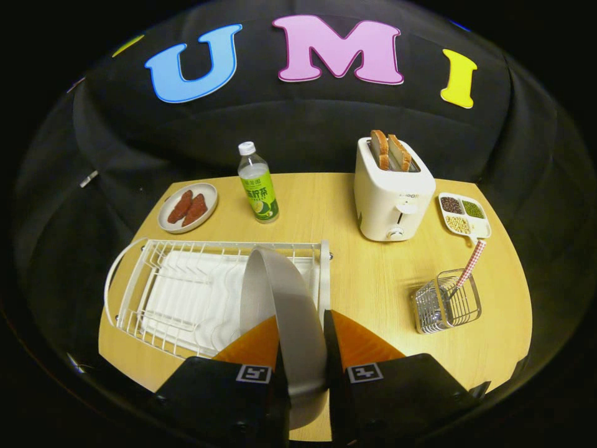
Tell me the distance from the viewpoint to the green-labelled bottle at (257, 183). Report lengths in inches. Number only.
15.1
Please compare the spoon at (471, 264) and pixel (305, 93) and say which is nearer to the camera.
spoon at (471, 264)
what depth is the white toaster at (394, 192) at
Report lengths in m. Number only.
0.294
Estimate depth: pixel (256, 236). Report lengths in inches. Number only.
17.9
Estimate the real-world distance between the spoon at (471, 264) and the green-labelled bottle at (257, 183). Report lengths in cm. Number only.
40.6
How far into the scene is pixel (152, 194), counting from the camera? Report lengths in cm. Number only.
74.8
